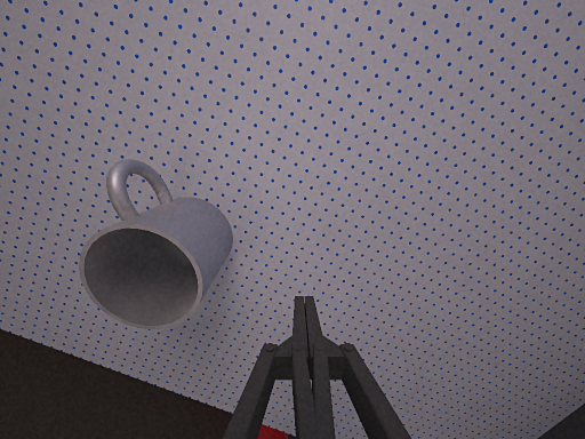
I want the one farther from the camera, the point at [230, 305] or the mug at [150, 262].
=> the point at [230, 305]
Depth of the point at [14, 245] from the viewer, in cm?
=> 21.5 cm
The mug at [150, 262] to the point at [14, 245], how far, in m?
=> 0.145 m
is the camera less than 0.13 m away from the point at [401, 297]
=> no
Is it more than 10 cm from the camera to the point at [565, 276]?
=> yes
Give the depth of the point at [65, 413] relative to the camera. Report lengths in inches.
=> 16.2 in
